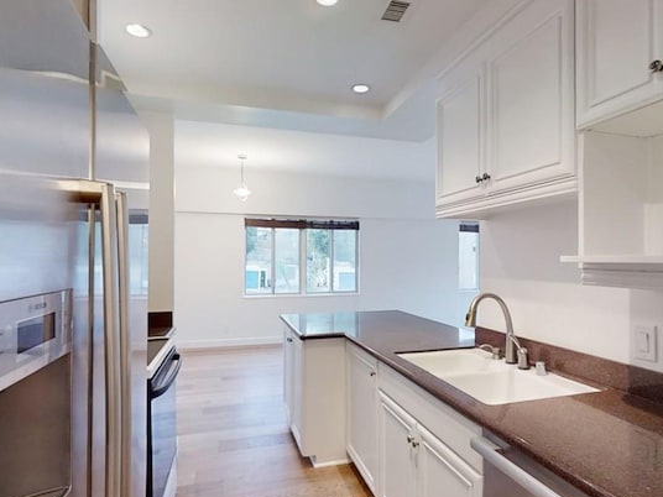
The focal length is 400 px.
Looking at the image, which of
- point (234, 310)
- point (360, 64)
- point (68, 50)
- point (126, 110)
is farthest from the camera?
point (234, 310)

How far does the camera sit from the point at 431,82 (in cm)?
243

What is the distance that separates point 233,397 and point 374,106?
3.07m

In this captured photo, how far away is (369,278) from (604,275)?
5.55 m

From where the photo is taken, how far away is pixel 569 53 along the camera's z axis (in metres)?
1.36

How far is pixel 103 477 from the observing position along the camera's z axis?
31.4 inches

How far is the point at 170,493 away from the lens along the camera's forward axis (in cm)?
218

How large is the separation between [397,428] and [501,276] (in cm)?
98

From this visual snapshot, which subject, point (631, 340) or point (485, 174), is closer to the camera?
point (631, 340)

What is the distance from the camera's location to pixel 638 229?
53.9 inches

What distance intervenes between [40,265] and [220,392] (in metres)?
3.88

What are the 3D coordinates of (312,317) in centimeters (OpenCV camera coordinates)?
(-16, 59, 336)

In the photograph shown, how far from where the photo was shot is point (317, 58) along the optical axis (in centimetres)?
242

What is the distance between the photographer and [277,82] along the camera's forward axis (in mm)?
2739

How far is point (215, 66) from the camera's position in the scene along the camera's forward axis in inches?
99.5

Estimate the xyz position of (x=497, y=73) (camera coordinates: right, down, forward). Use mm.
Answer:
(718, -754, 1705)

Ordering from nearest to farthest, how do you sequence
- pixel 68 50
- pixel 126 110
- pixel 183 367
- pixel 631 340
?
pixel 68 50, pixel 126 110, pixel 631 340, pixel 183 367

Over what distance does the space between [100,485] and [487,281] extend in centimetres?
203

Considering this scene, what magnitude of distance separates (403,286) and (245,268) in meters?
2.76

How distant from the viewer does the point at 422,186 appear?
23.0 feet

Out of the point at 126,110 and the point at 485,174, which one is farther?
the point at 485,174

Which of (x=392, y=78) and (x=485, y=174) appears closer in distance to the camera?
(x=485, y=174)

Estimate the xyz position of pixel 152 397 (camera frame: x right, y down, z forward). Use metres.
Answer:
(-0.78, 0.65, 1.74)
